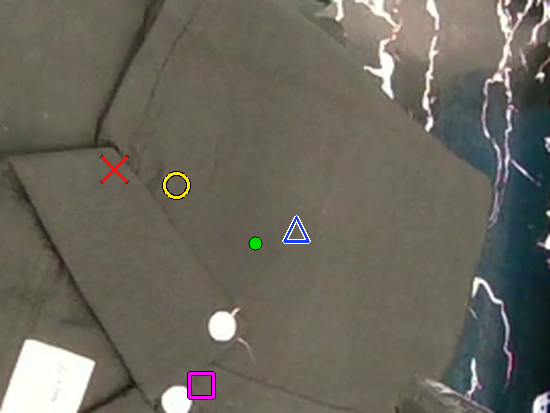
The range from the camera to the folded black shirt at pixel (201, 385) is 12.1 inches.
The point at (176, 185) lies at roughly 12.3 inches from the camera.
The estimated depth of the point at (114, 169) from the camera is 11.6 inches.
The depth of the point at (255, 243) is 12.9 inches.
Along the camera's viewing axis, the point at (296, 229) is 13.3 inches out.
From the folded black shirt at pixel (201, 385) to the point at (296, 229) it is 3.1 inches.
